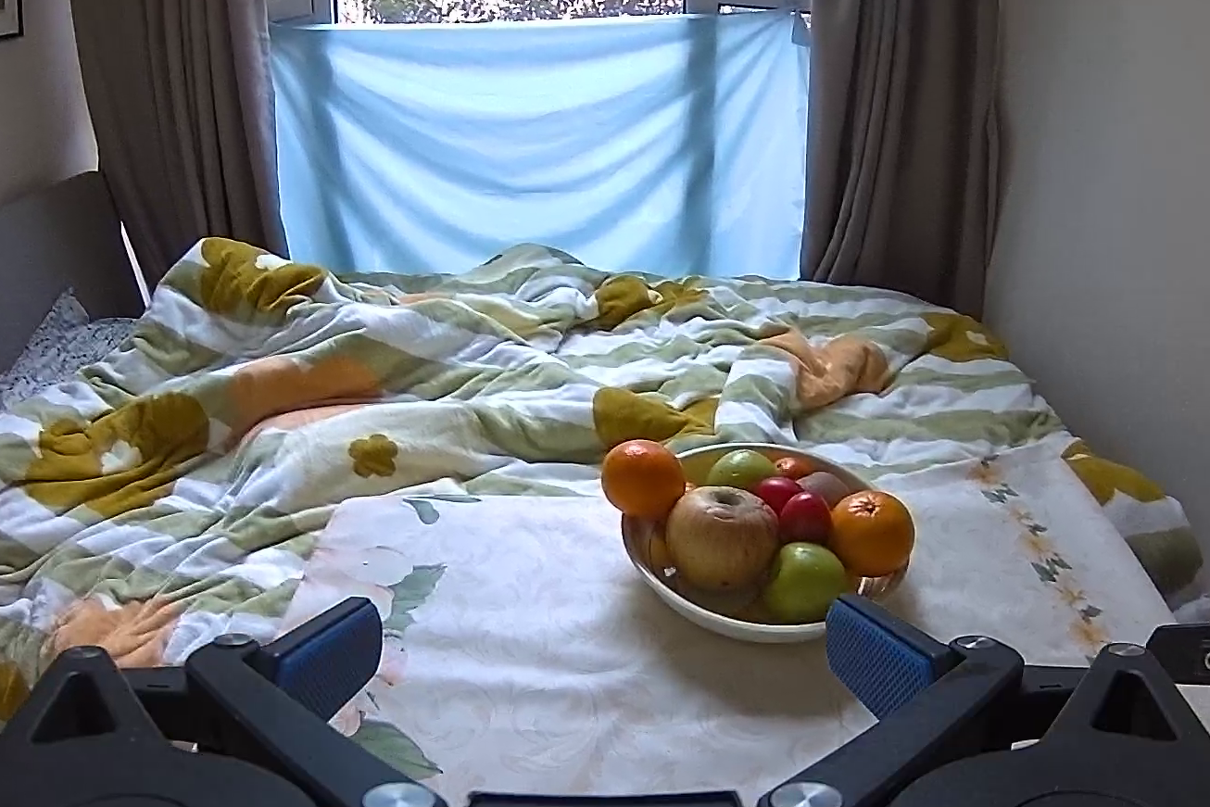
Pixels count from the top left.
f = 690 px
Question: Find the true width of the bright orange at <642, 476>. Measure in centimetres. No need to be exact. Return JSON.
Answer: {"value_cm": 5}

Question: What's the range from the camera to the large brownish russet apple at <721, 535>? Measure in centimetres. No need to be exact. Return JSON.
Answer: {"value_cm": 40}

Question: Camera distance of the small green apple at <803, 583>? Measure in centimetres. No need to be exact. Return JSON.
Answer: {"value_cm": 38}

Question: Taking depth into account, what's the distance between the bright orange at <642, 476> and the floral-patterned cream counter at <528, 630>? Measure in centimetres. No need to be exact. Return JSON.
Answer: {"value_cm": 12}

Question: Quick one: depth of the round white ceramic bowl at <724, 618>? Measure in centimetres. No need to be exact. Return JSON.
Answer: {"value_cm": 38}

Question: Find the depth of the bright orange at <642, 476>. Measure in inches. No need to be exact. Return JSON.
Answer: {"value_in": 17}

